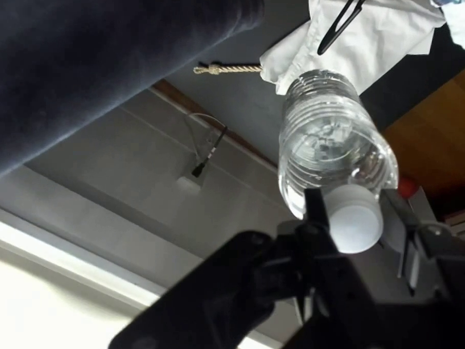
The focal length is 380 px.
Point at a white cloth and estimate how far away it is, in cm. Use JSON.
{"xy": [389, 32], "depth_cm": 69.2}
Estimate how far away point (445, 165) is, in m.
1.618
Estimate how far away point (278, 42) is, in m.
0.764
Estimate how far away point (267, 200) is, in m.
1.366
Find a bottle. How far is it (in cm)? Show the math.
Pixel: (336, 154)
Edges: (281, 193), (379, 133)
Apparent span = sqrt((379 - 281)^2 + (193 - 133)^2) = 115 px
Real span ≈ 6.0 cm
Distance from the camera = focal length * real span / apparent span = 380 * 6.0 / 115 = 19.8 cm
